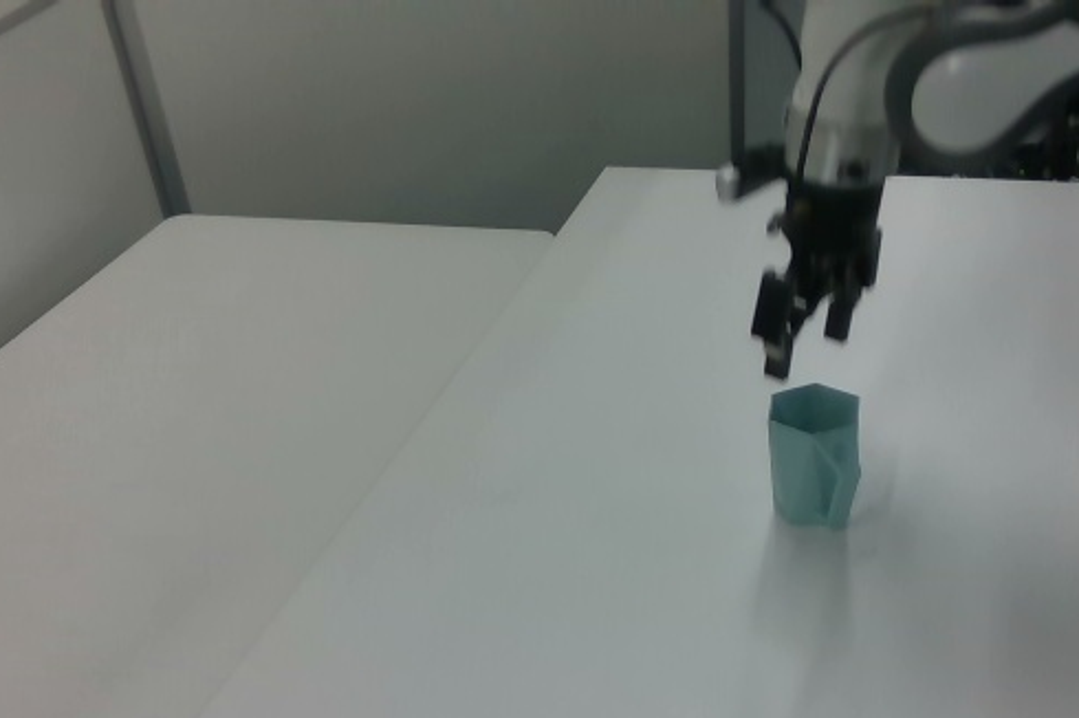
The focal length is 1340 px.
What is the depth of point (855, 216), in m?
1.046
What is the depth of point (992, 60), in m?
0.860
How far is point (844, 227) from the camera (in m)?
1.051
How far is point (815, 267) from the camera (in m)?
1.081
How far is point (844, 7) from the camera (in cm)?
95.0
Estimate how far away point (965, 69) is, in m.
0.865
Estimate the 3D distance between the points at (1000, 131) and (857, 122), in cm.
13.7
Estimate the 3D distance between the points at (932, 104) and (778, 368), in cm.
28.6
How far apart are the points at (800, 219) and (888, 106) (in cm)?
15.6
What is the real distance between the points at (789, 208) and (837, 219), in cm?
4.3
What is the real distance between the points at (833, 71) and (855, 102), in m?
0.028
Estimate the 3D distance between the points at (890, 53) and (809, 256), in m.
0.168
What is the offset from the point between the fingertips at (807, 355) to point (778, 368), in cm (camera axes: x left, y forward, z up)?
3.3, -4.4, -1.7
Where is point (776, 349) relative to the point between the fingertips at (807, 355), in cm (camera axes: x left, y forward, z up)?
3.5, -4.9, -0.1
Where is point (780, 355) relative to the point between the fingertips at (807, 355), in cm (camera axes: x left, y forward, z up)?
3.2, -5.1, -0.7
